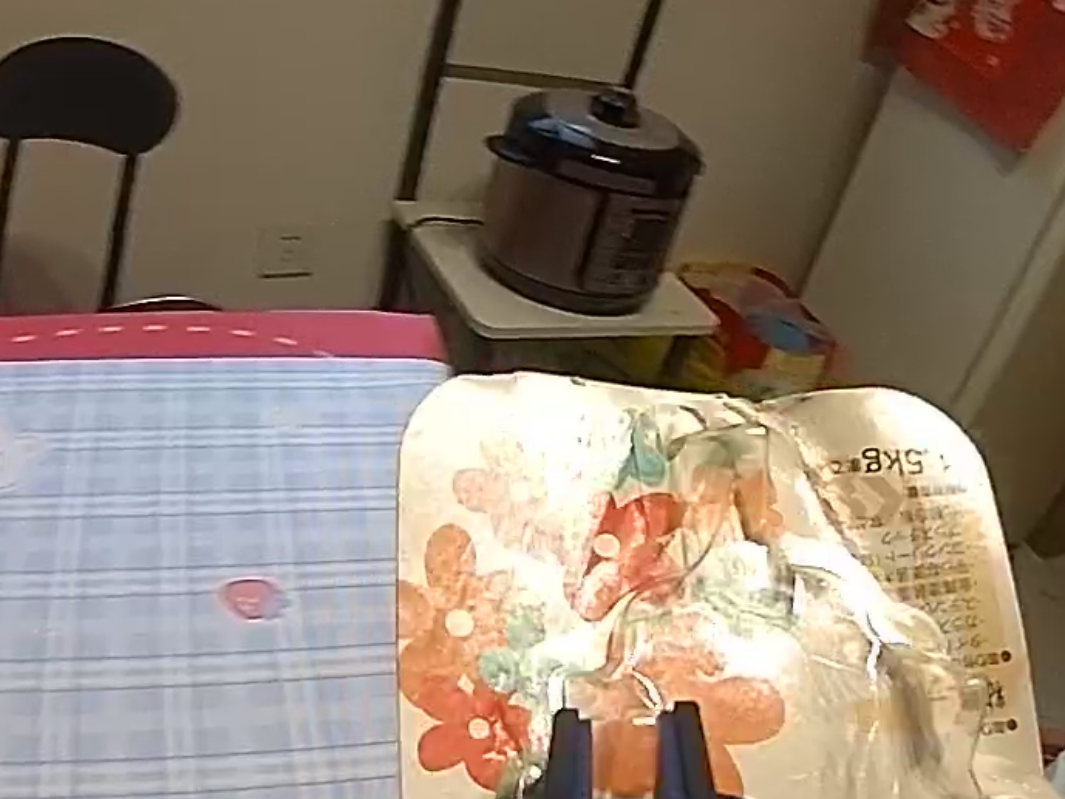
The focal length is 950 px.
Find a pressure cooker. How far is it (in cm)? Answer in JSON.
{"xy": [588, 181], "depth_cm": 114.9}
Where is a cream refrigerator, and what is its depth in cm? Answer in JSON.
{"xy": [983, 278], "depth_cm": 144.0}
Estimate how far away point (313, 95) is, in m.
1.25
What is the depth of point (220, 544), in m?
0.42
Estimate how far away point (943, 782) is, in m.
0.14
